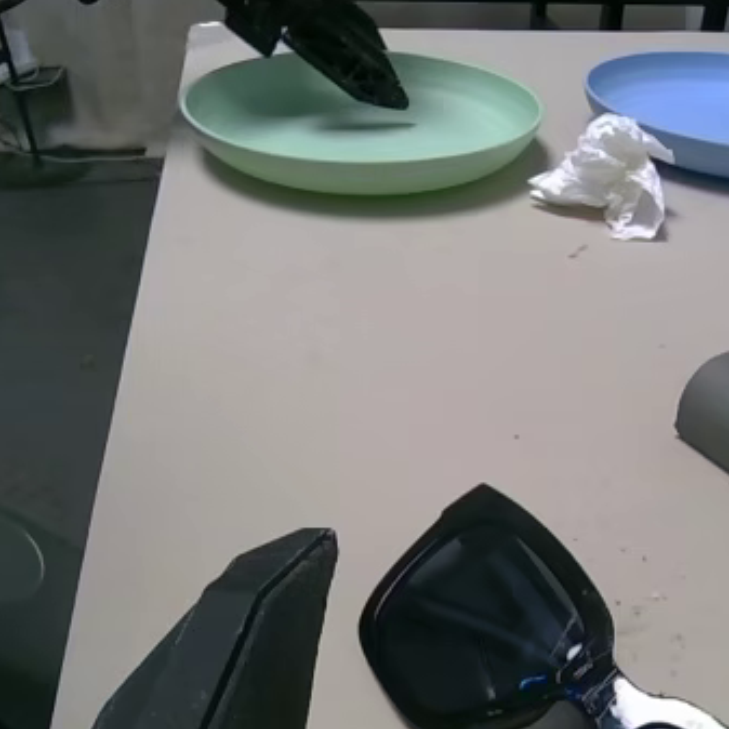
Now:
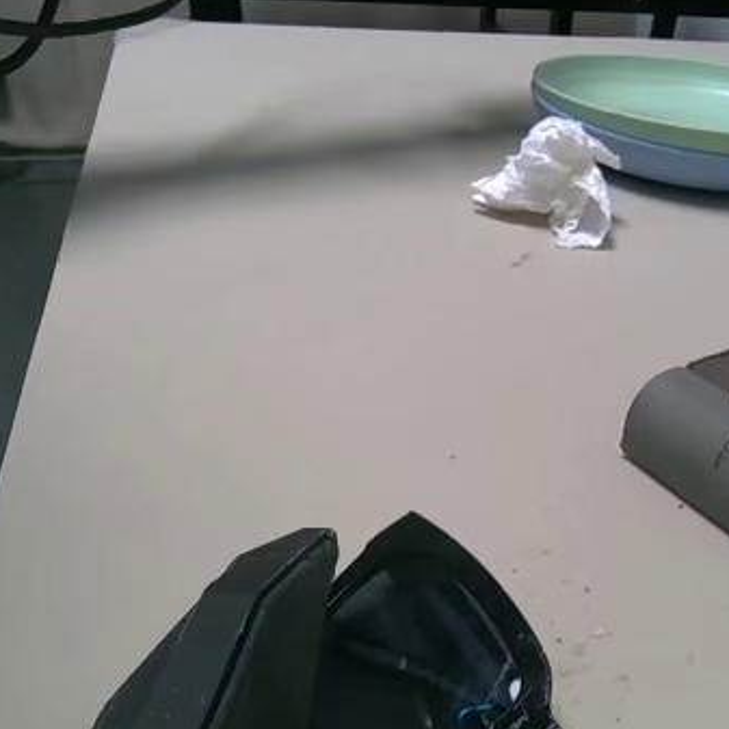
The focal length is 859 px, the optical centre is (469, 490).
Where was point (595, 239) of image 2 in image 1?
[650, 231]
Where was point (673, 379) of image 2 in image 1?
[725, 363]
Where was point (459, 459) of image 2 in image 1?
[522, 439]
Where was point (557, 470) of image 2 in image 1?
[613, 449]
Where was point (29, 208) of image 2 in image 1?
[90, 209]
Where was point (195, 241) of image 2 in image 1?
[269, 237]
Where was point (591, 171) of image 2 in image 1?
[645, 166]
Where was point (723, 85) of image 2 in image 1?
out of view
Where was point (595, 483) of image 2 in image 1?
[650, 461]
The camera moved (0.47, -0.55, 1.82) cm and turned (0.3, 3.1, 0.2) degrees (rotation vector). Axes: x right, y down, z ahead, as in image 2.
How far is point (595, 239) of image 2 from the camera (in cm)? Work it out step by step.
In image 1: (650, 231)
Lens distortion: small
Without the rotation = (650, 231) rotated by (-0.3, -3.1, -0.2) degrees = (601, 238)
Parallax in x = 601 − 595 = 6 px, too small to triangulate
Depth ≈ 38.6 cm
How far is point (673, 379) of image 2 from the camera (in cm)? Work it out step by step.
In image 1: (725, 363)
Lens distortion: small
Without the rotation = (725, 363) rotated by (-0.3, -3.1, -0.2) degrees = (675, 369)
Parallax in y = 369 − 379 = -10 px
Pixels from centre = 369 − 490 = -121 px
Depth = (focal length × move down − pixels from centre × move ahead) / parallax = (859 × (-0.55) − (-121) × 1.82) / (-10) = (-472.45 − (-220.22)) / (-10) = -252.23 / (-10) = 25.2 cm
